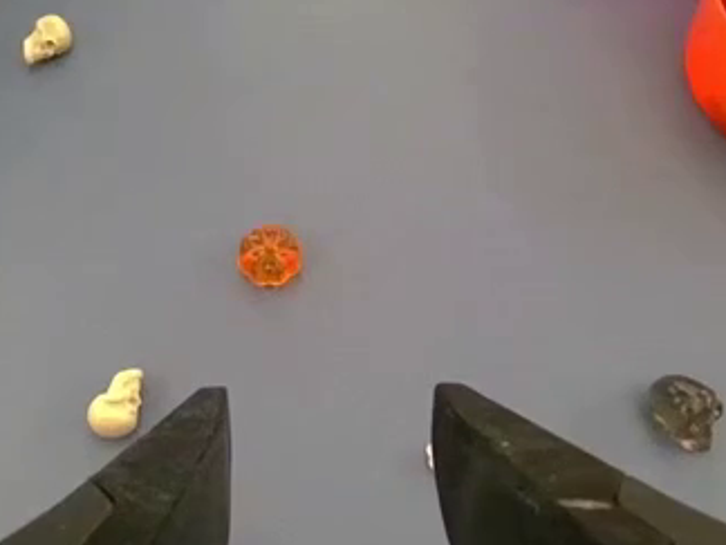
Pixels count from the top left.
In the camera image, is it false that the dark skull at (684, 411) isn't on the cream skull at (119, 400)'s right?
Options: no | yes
yes
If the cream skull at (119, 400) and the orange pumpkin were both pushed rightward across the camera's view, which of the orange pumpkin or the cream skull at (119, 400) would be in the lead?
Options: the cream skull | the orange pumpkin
the orange pumpkin
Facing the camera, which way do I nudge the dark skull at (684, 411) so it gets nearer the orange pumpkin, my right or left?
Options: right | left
right
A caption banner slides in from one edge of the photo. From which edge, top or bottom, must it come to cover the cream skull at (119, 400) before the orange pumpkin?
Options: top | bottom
bottom
